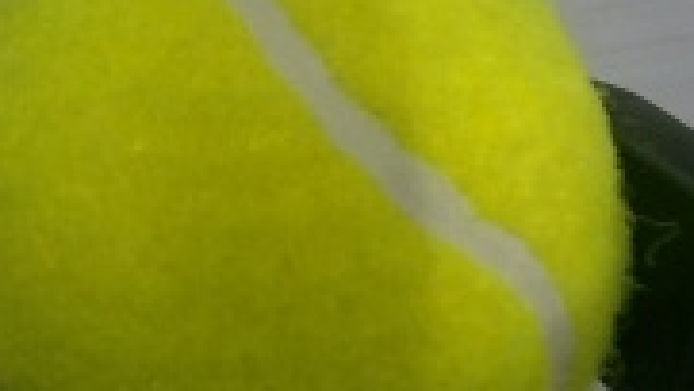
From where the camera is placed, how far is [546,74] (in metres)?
0.076

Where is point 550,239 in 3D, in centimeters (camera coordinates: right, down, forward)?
(1.6, 0.3, 7.4)

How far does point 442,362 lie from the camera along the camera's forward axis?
0.223 ft

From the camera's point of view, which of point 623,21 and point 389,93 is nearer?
point 389,93

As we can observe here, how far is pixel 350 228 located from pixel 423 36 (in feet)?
0.056

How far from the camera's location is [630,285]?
0.091m

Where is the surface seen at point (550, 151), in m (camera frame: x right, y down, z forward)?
(0.017, -0.004, 0.075)

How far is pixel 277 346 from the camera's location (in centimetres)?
6.4

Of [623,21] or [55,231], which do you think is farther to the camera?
[623,21]

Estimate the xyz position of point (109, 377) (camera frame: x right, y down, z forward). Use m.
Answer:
(-0.018, 0.014, 0.063)

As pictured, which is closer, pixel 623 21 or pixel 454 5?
pixel 454 5

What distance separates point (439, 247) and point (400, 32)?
1.7 centimetres

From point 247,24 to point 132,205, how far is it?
1.7 centimetres

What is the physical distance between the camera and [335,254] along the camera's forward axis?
65 mm

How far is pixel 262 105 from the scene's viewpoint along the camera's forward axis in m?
0.065

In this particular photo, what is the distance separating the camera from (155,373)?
63 mm

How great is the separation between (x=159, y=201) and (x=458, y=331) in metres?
0.025

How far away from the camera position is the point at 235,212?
6.4 centimetres

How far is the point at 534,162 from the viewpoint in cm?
7.3

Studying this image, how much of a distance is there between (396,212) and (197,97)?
0.059 ft
